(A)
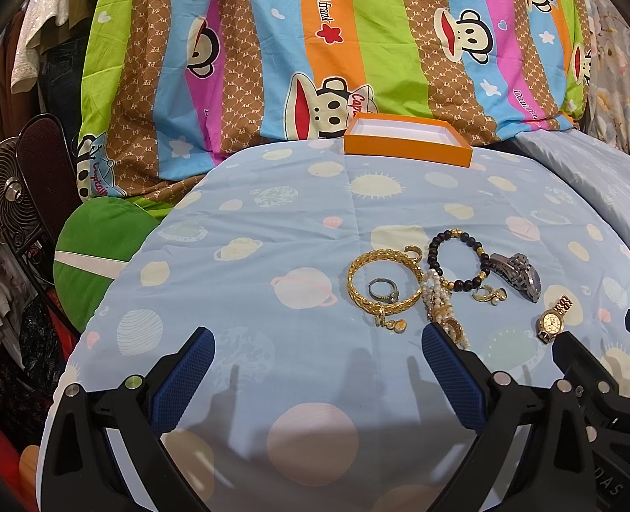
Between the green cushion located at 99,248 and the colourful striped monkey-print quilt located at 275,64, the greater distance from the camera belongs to the colourful striped monkey-print quilt.
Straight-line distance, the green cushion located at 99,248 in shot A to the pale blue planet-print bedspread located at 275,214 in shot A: 0.36 m.
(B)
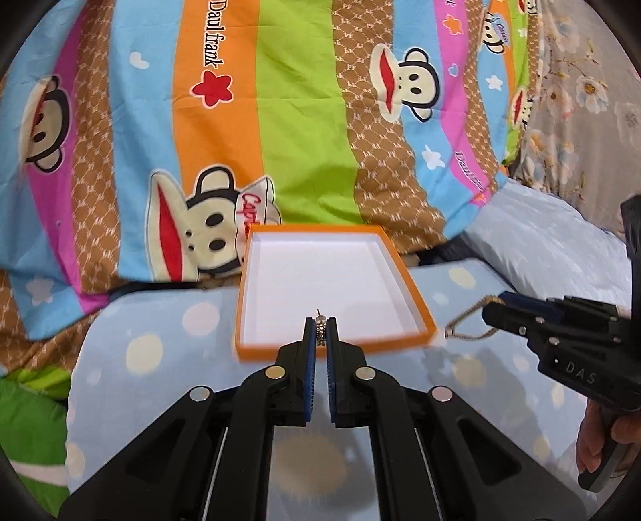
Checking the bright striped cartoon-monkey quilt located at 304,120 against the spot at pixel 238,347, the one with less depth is the spot at pixel 238,347.
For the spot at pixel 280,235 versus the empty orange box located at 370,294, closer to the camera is the empty orange box located at 370,294.
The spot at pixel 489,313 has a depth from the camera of 0.14 m.
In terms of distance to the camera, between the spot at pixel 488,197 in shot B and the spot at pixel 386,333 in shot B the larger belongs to the spot at pixel 488,197 in shot B.
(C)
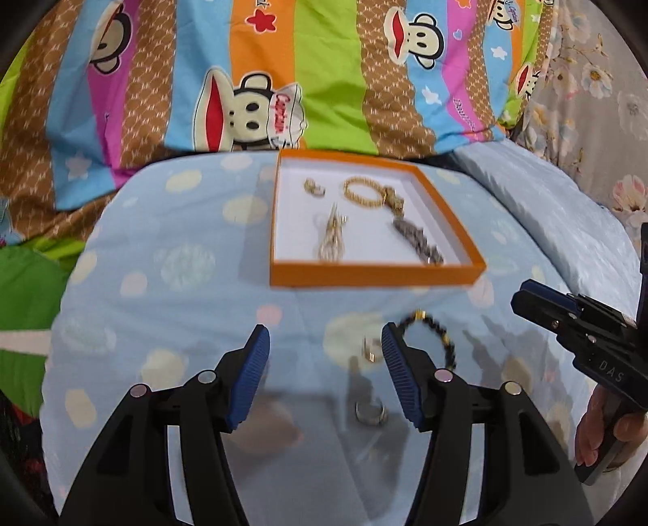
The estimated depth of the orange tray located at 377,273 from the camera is 0.20 m.
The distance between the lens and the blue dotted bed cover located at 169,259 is 0.20 m.
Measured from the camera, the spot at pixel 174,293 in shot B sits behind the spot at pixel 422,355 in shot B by 0.04 m.
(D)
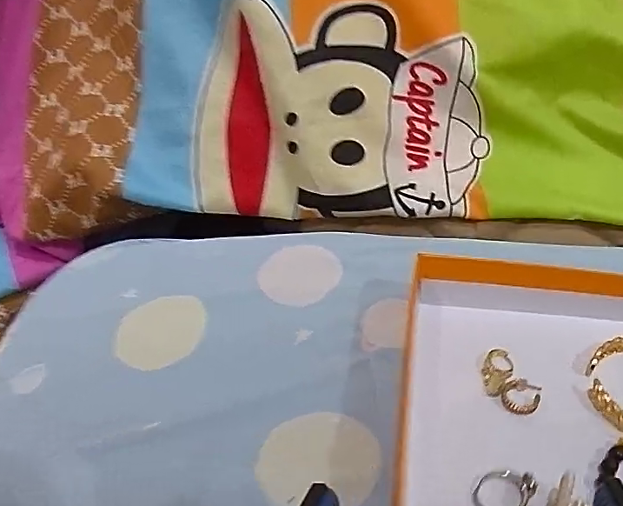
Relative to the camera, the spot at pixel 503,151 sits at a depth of 0.39 m.
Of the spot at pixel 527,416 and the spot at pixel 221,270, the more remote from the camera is the spot at pixel 221,270.
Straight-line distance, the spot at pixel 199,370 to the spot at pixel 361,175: 0.18 m.
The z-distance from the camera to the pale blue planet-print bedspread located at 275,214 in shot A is 0.27 m.
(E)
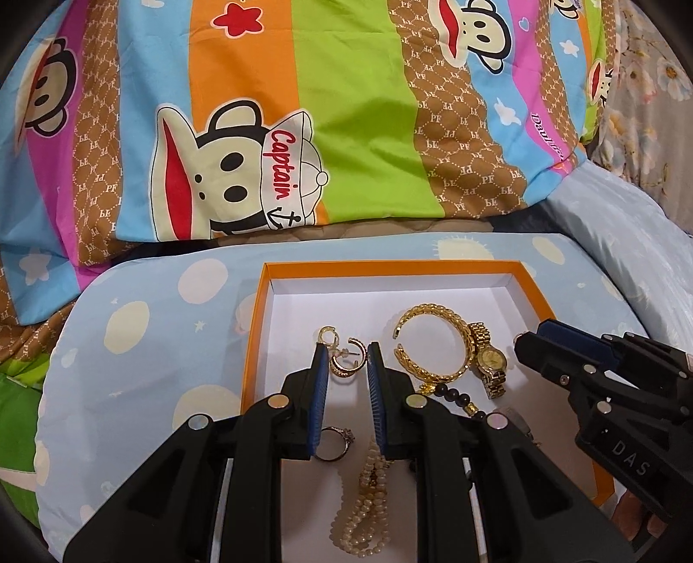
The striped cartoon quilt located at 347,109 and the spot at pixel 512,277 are 0.26 m apart.
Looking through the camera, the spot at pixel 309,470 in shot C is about 0.11 m away.
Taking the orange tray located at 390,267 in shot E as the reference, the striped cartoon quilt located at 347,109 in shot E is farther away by 0.08 m.
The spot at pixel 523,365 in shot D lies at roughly 0.23 m from the camera.
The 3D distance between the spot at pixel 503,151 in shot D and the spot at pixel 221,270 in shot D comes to 0.23 m.
